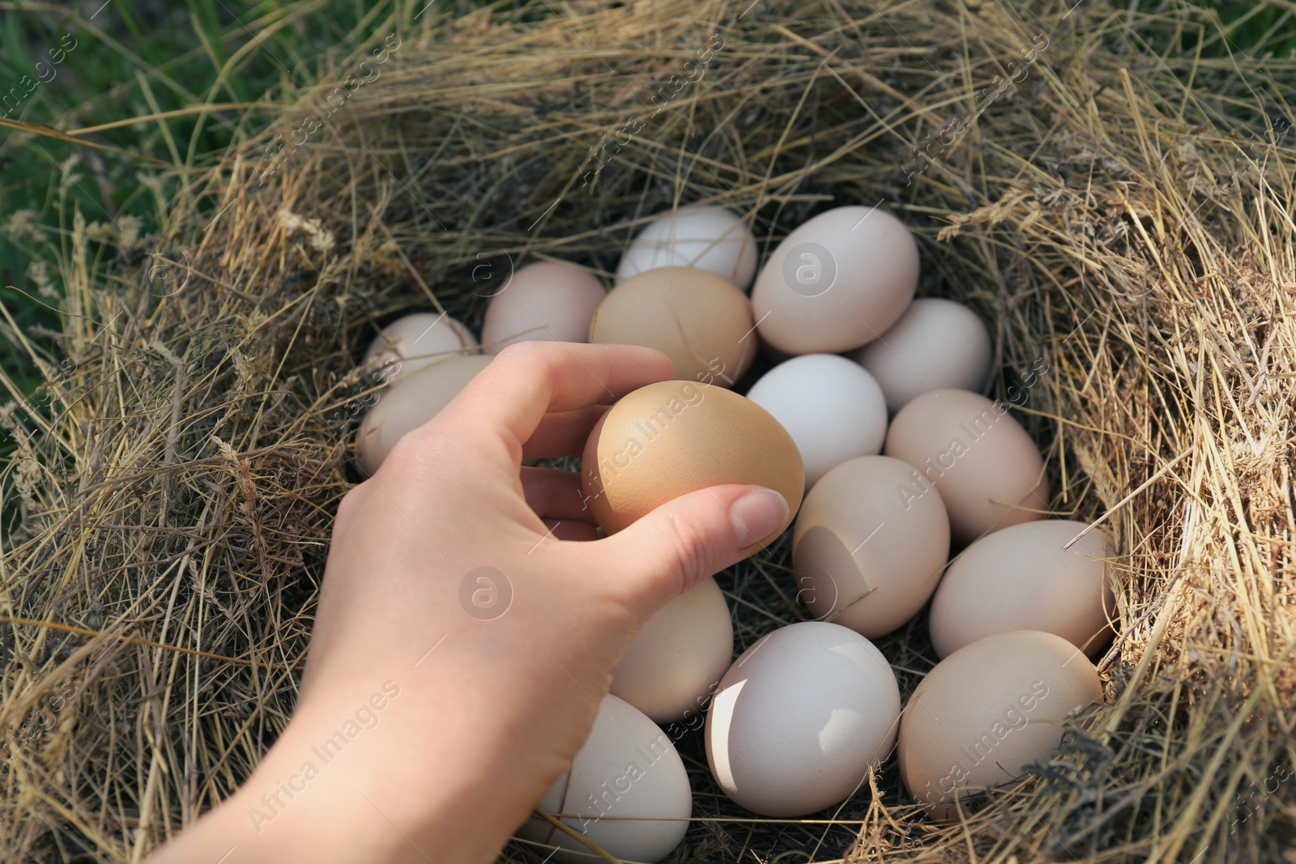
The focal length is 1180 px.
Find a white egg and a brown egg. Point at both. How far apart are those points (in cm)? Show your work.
White egg: pixel (803, 719), depth ≈ 30.1 cm
Brown egg: pixel (684, 449), depth ≈ 29.4 cm
Offset across the image ≈ 7.5 cm
Depth offset = 30.1 − 29.4 = 0.7 cm
Total distance = √(offset across the image² + depth offset²) = √(7.5² + 0.7²) = 7.5 cm
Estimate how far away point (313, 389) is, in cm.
37.3
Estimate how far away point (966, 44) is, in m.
0.40
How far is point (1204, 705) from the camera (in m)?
0.26
